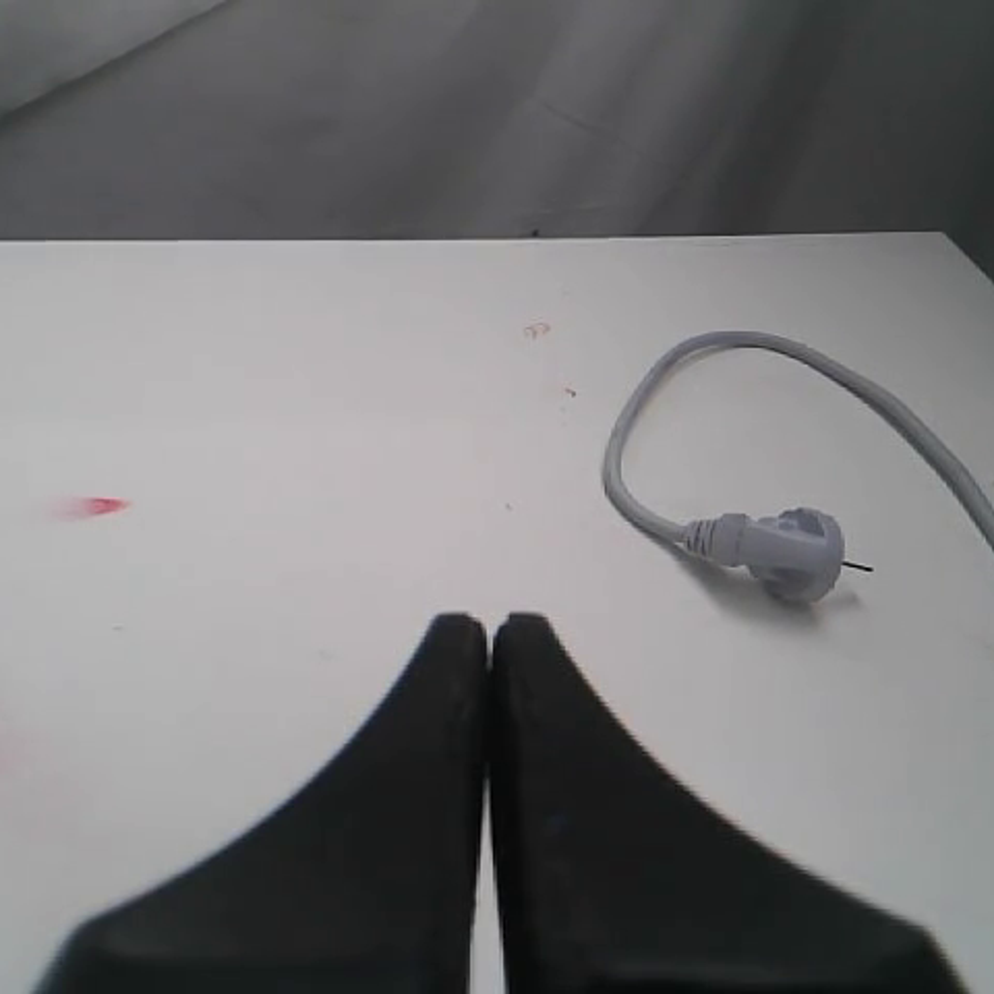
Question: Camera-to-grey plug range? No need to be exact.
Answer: 36 cm.

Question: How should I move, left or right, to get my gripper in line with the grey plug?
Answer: Right.

